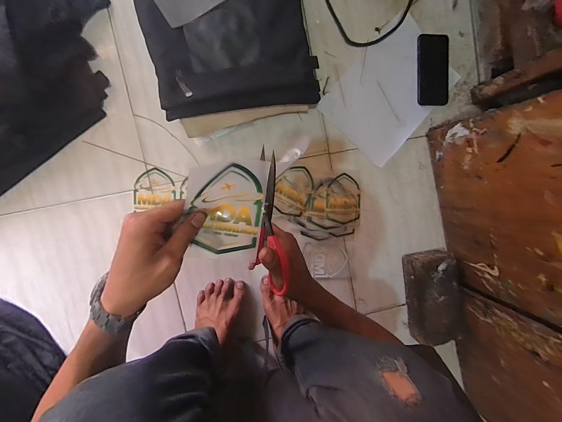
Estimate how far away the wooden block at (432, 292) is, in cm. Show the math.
Edges: (428, 250), (438, 345)
True size parallel to the image plane: about 22.5 cm
Apparent size = sqrt((438 - 428)^2 + (345 - 250)^2) = 96 px
Focal length: about 260 px
Distance = focal length * true size / apparent size = 260 * 22.5 / 96 = 60.9 cm
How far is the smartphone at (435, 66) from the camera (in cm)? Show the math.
Edges: (433, 34), (432, 106)
True size parallel to the image plane: about 16.3 cm
Apparent size = sqrt((433 - 432)^2 + (106 - 34)^2) = 72 px
Distance = focal length * true size / apparent size = 260 * 16.3 / 72 = 58.9 cm
